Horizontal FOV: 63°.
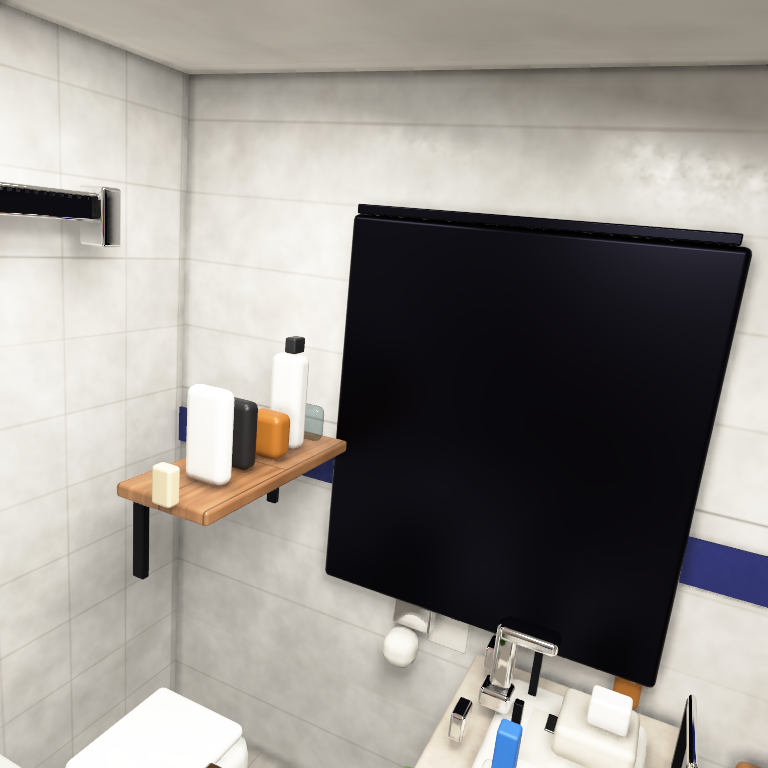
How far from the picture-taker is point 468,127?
185.6 cm

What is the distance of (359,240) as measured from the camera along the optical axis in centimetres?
199.2

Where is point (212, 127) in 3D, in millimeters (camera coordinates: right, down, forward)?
(-609, -911, 2241)

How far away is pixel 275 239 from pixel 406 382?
27.70 inches

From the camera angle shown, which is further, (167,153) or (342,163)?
(167,153)

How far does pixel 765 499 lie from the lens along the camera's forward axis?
168.5 centimetres

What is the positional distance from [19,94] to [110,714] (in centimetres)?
222.8

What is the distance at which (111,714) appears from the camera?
249.1 cm

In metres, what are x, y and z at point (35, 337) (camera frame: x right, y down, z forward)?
(-1.047, -0.140, 1.895)

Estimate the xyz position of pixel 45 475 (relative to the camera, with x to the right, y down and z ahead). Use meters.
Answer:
(-1.081, 0.292, 2.015)

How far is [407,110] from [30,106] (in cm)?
107.0

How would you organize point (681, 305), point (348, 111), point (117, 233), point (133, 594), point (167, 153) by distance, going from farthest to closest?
point (133, 594)
point (167, 153)
point (348, 111)
point (117, 233)
point (681, 305)

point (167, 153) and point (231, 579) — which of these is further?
point (231, 579)

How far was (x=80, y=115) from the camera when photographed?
1894mm

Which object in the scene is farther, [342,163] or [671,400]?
[342,163]

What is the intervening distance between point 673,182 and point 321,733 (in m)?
2.321

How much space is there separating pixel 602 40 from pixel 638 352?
30.31 inches

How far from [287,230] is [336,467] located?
2.741ft

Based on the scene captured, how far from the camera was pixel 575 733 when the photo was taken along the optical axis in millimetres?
1610

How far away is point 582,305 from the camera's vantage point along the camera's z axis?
1735 millimetres

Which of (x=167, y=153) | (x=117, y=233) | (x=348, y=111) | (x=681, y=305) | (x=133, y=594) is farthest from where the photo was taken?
(x=133, y=594)

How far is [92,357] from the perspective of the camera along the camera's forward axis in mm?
2095

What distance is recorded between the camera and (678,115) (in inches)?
63.88
